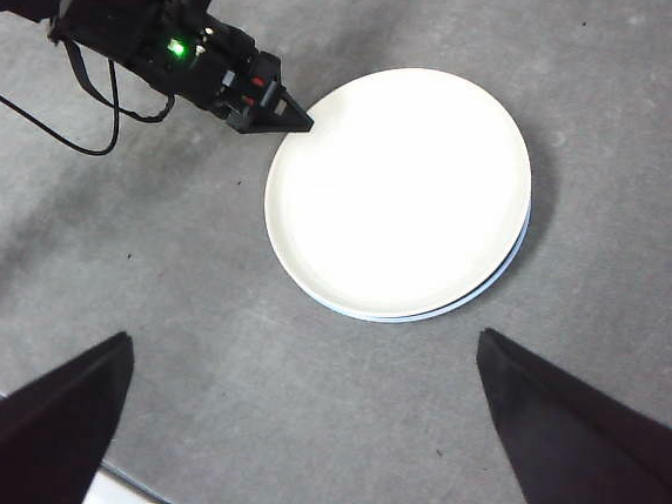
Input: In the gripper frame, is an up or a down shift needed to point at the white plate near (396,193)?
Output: down
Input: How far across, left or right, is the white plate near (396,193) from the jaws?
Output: right by 74 mm
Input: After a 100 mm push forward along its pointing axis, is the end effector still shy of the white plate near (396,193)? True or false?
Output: true
